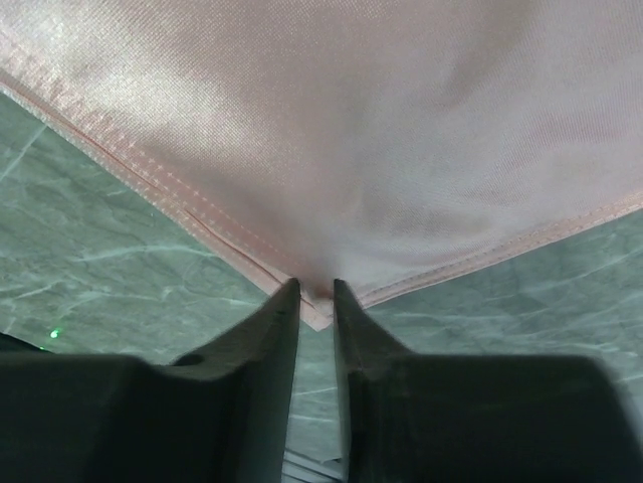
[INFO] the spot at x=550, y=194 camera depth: 13 cm
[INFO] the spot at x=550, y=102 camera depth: 10 cm
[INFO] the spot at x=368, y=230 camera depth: 14 cm
